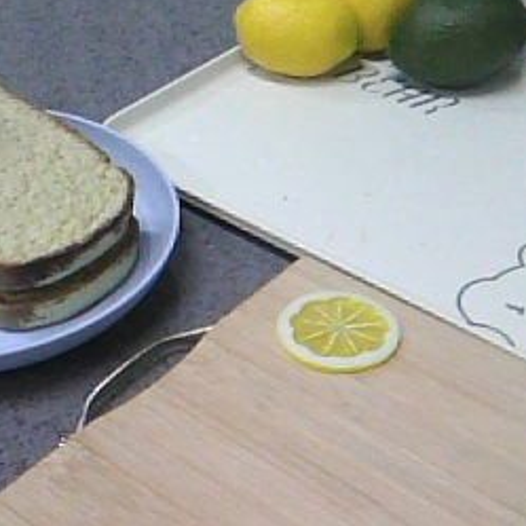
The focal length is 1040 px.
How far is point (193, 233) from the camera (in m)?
0.584
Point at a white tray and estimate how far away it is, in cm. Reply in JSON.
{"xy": [489, 205], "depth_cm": 59.5}
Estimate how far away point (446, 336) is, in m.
0.495
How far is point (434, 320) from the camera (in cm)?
50.4
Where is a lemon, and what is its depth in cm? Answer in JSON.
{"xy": [339, 332], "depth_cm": 49.3}
